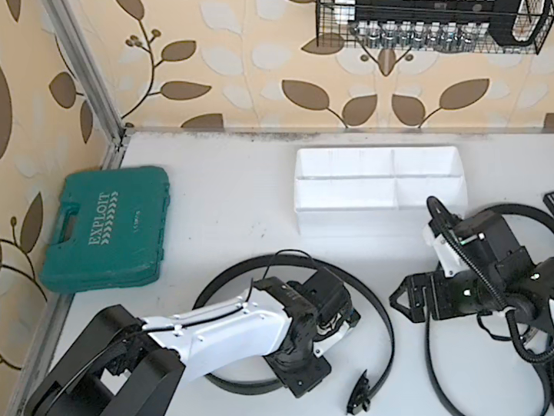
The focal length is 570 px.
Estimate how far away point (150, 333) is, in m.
0.49
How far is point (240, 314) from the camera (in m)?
0.59
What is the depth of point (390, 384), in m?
0.88
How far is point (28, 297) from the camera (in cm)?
95.4
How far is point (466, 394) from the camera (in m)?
0.87
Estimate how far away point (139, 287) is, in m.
0.98
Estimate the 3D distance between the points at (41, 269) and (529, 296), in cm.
81.6
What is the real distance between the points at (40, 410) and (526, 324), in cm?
48.6
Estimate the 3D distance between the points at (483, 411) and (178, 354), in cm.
54.1
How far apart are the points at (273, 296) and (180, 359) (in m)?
0.17
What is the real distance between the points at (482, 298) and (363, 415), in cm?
28.5
